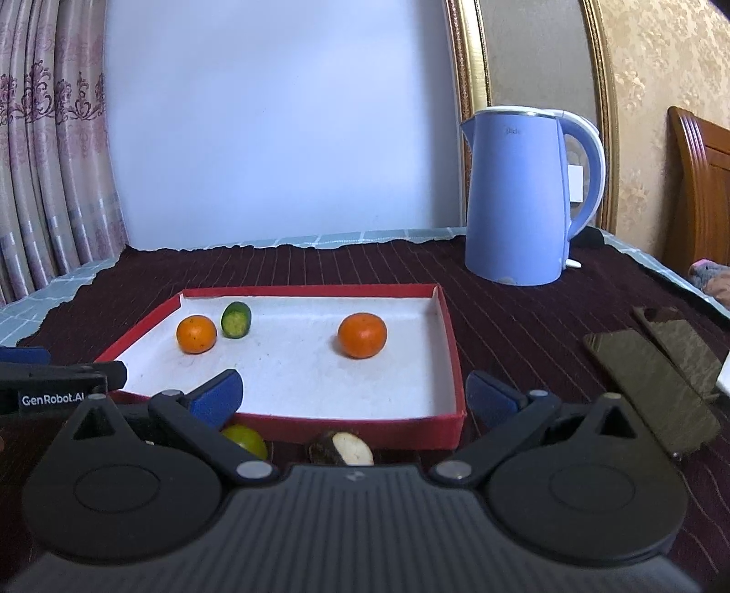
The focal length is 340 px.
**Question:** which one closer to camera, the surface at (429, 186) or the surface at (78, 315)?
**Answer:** The surface at (78, 315).

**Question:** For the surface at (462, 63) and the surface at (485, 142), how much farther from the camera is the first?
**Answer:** Approx. 21.9 cm.

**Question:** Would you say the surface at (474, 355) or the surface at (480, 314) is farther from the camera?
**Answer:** The surface at (480, 314).

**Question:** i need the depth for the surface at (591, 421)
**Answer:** Approx. 6.2 cm.

